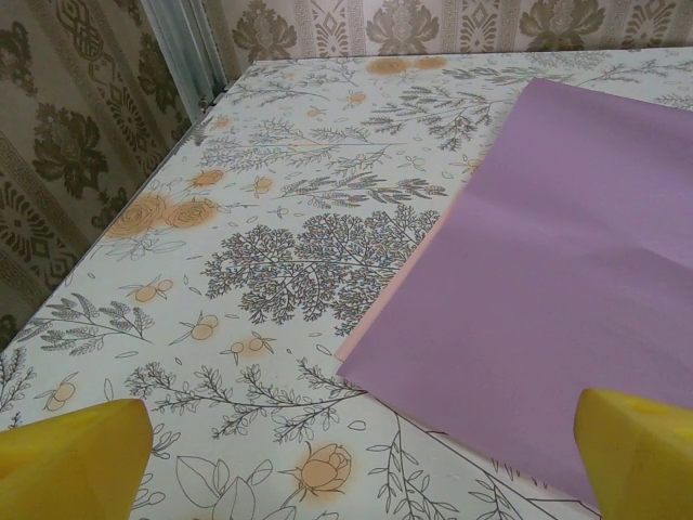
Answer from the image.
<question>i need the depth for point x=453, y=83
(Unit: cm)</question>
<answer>It's 36.2 centimeters away.</answer>
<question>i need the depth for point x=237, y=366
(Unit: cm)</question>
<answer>It's 19.3 centimeters away.</answer>
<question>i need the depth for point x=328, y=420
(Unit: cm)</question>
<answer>It's 17.1 centimeters away.</answer>
